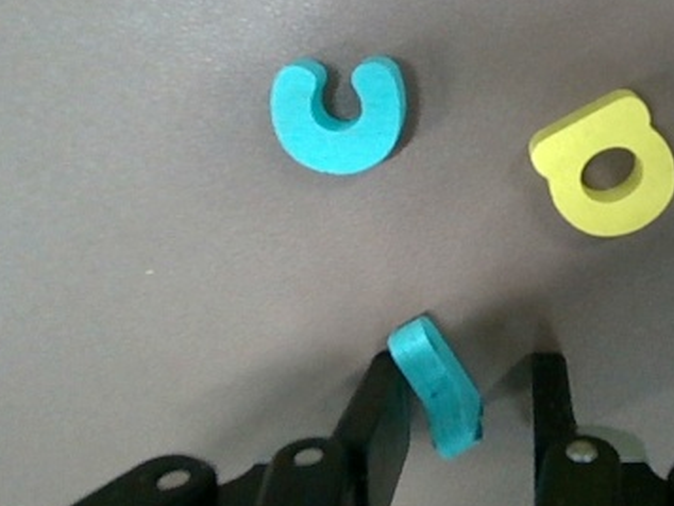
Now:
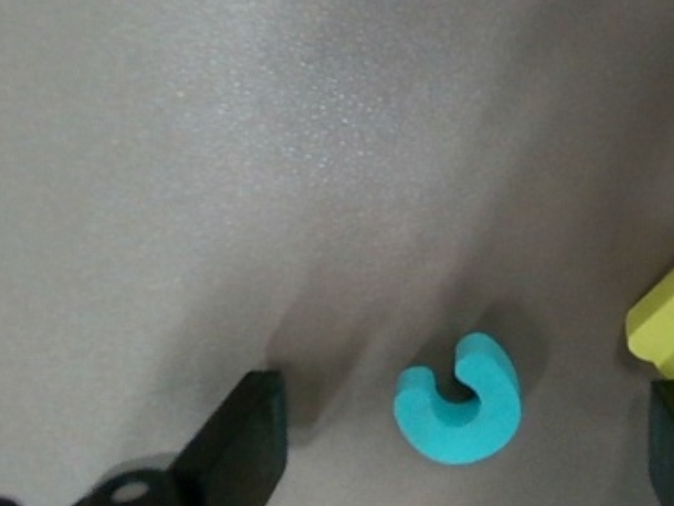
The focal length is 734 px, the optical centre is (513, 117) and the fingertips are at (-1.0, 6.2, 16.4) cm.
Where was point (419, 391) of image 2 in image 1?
[307, 74]
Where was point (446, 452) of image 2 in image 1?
[301, 148]
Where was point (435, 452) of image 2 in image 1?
[290, 143]
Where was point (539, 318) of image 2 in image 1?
[454, 67]
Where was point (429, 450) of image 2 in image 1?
[286, 138]
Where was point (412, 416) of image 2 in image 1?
[287, 96]
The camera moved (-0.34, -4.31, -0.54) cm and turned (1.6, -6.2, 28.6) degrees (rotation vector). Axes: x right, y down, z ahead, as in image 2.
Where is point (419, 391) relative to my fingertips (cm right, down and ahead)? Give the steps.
In image 1: (307, 74)
Lens distortion: small
Without the rotation = (307, 74) rotated by (-1.6, 6.2, -28.6) degrees = (397, 177)
Shift in y = 177 − 391 = -214 px
Pixels from centre = 177 − 117 = 60 px
Depth = (focal length × move down − pixels from centre × move ahead) / shift = (734 × (-4.31) − 60 × (-0.54)) / (-214) = (-3163.54 − (-32.4)) / (-214) = -3131.14 / (-214) = 14.6 cm
Right of the camera = (x − centre x) × depth / focal length = (419 − 513) × 14.6 / 734 = -1.9 cm
Down from the camera = (y − centre y) × depth / focal length = (391 − 117) × 14.6 / 734 = 5.5 cm
From the fingertips = (right, down, depth) − fingertips = (-1.9, 5.5, 14.6) − (-1.0, 6.2, 16.4) = (-0.9, -0.7, -1.8) cm
Between the fingers? yes
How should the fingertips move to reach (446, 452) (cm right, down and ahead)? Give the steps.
In image 1: (301, 148)
Lens distortion: small
Without the rotation = (301, 148) rotated by (-1.6, 6.2, -28.6) degrees = (426, 244)
Shift in y = 244 − 452 = -208 px
Pixels from centre = 244 − 117 = 127 px
Depth = (focal length × move down − pixels from centre × move ahead) / shift = (734 × (-4.31) − 127 × (-0.54)) / (-208) = (-3163.54 − (-68.58)) / (-208) = -3094.96 / (-208) = 14.9 cm
Right of the camera = (x − centre x) × depth / focal length = (446 − 513) × 14.9 / 734 = -1.4 cm
Down from the camera = (y − centre y) × depth / focal length = (452 − 117) × 14.9 / 734 = 6.8 cm
From the fingertips = (right, down, depth) − fingertips = (-1.4, 6.8, 14.9) − (-1.0, 6.2, 16.4) = (-0.4, 0.6, -1.5) cm
Between the fingers? yes
